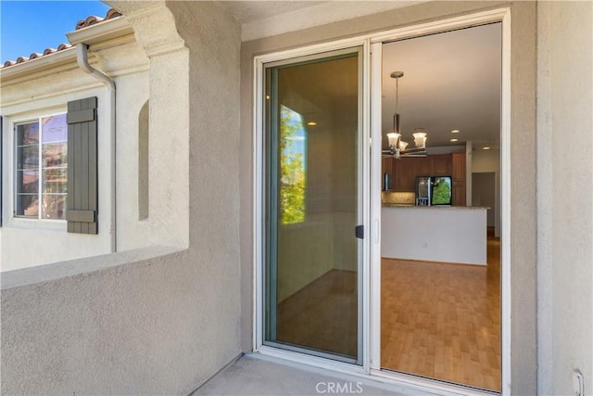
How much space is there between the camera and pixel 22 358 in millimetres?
1117

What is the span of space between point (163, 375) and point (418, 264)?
15.5 feet

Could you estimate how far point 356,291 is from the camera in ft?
6.80

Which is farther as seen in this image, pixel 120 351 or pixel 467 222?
pixel 467 222

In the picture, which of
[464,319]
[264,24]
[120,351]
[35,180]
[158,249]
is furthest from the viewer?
[35,180]

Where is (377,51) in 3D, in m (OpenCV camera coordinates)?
(0.53, -0.96, 2.01)

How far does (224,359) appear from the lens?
2.13 m

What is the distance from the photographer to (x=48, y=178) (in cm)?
363

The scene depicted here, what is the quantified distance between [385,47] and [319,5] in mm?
979

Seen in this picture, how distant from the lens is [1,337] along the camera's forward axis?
3.46 ft

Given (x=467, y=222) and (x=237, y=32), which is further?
(x=467, y=222)

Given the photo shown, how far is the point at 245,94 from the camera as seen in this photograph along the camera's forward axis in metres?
2.31

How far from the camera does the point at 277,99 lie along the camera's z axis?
2.30 meters

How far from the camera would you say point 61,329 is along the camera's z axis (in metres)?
1.23

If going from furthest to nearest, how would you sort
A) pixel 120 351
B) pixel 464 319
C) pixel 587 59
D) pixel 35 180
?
pixel 35 180, pixel 464 319, pixel 120 351, pixel 587 59

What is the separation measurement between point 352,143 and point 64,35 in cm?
284

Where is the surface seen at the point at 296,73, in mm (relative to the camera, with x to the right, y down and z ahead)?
(3, -916, 2254)

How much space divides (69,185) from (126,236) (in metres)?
0.92

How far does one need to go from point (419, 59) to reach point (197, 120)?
2.38m

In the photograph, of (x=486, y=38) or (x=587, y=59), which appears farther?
(x=486, y=38)

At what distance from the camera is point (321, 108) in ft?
7.11

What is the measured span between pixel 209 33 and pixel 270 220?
4.39 ft

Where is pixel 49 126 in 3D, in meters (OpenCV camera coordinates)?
(-2.92, -0.84, 3.62)
